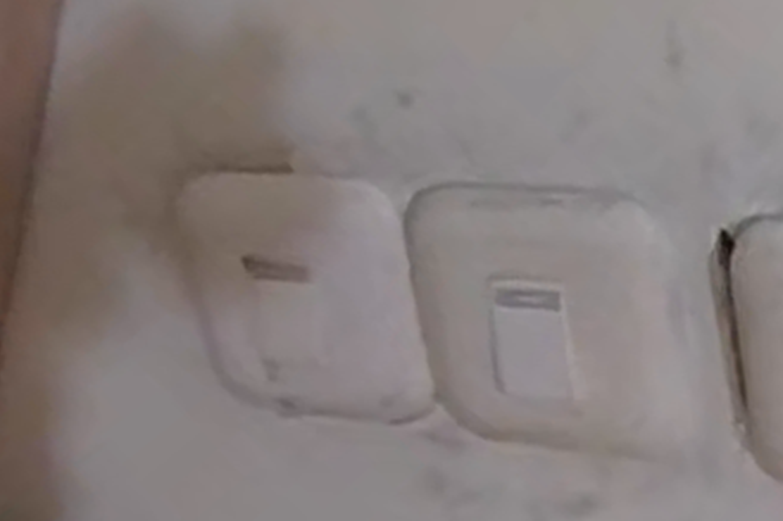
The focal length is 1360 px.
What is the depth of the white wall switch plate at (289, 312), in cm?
40.9
